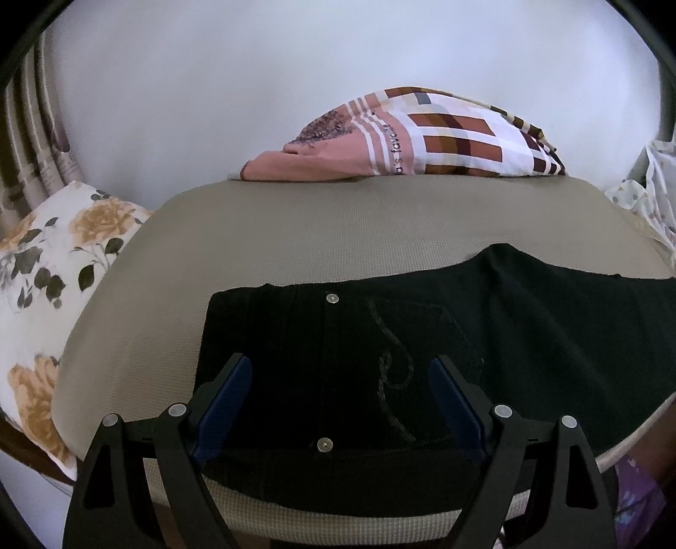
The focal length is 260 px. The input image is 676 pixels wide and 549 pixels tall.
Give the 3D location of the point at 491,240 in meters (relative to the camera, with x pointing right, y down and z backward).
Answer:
(0.197, -0.058, -0.291)

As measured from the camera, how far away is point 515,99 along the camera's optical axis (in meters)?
0.422

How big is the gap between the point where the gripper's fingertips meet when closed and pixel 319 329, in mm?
63

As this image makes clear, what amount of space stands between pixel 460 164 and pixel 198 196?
1.794 feet

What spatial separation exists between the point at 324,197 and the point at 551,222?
1.279 ft

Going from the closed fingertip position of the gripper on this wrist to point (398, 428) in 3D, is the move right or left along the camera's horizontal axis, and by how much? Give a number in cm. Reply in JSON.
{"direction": "right", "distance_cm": 3.9}

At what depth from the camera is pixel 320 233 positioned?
1.099ft

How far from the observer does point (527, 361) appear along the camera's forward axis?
166 mm

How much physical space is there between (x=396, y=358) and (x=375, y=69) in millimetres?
598

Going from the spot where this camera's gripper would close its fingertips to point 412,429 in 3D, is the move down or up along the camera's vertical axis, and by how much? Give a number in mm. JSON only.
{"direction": "down", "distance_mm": 60}

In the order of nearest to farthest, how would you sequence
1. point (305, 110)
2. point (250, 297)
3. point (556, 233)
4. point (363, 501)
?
point (363, 501), point (250, 297), point (556, 233), point (305, 110)

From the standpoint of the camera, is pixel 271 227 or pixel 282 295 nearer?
pixel 282 295

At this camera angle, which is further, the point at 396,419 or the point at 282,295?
the point at 282,295

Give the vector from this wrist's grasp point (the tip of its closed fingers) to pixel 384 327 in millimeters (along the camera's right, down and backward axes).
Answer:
(35, -2, -65)

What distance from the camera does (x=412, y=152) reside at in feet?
1.250

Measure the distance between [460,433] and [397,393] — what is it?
0.309 ft

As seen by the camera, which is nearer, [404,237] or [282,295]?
[282,295]

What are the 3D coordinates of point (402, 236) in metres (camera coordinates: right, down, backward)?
(0.080, -0.061, -0.314)

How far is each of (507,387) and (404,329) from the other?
0.319ft

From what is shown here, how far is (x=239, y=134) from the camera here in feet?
1.775

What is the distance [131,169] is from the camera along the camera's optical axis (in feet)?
1.834

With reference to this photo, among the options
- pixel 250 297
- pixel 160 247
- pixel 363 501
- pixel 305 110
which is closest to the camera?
pixel 363 501

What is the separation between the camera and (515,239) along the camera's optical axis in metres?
0.289

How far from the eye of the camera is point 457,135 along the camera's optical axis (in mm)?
369

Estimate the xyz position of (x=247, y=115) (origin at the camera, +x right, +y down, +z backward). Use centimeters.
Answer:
(-22.2, -41.5, -50.8)

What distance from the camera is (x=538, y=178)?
42.6 centimetres

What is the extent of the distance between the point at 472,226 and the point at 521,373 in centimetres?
22.0
